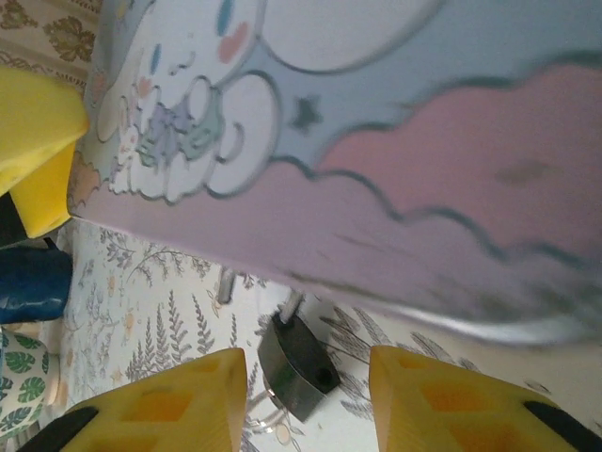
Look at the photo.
<question>Please tell me the depth of the small black padlock near (296, 367) as seen from the camera. Use a full sentence.</question>
<answer>From the lens, the small black padlock near (296, 367) is about 11.9 centimeters away.</answer>
<question>how do i move the hand so it points straight at the small black padlock near (296, 367), left/right and up/down
Use a full sentence.</question>
<answer>To aim the arm at the small black padlock near (296, 367), jog it 0.3 centimeters to the left and 2.1 centimeters down.</answer>
